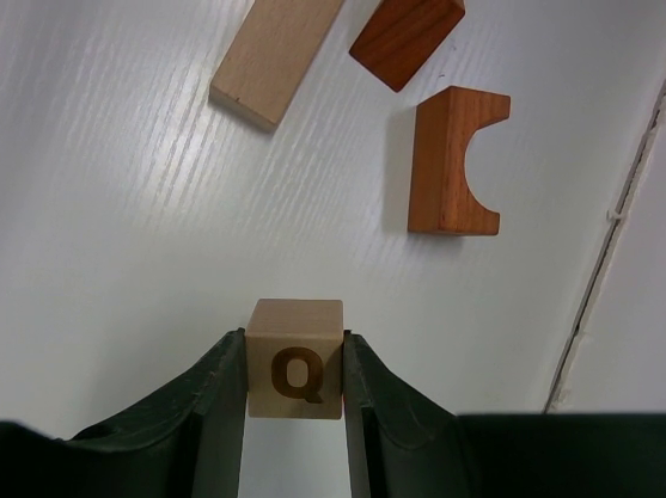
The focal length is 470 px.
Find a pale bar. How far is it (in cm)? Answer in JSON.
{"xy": [277, 54], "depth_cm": 18.4}
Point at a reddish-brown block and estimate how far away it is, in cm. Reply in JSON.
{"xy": [407, 36], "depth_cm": 19.7}
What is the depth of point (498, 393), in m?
0.242
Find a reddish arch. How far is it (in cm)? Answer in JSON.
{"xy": [450, 161], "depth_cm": 19.2}
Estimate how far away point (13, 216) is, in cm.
17.7
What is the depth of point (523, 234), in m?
0.237
